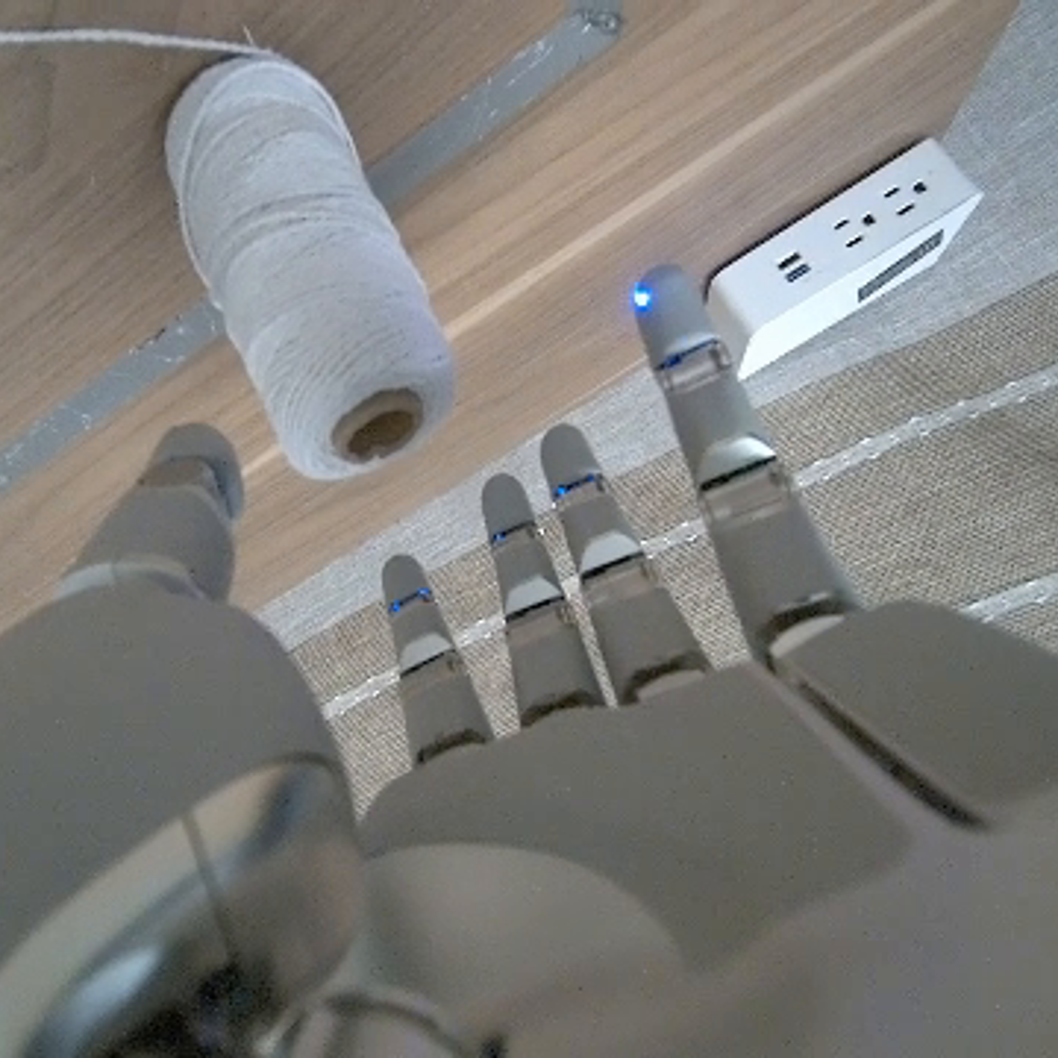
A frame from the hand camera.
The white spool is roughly 2 inches across.
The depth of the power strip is 14 inches.
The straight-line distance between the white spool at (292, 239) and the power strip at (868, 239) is 14 inches.
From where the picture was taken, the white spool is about 6 inches away.
